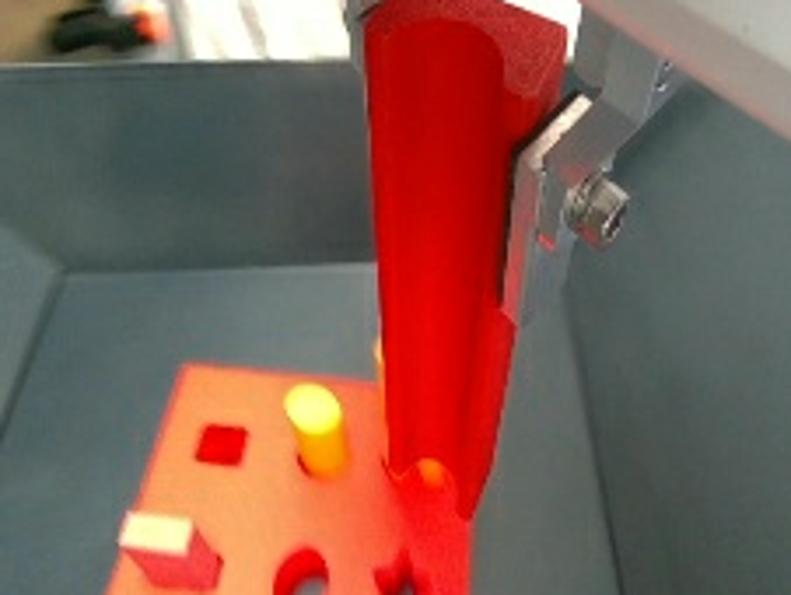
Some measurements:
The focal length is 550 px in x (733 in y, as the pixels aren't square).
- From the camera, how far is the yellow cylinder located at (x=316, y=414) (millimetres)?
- It's about 353 millimetres away.
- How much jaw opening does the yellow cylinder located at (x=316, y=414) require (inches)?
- The yellow cylinder located at (x=316, y=414): about 1.3 inches.
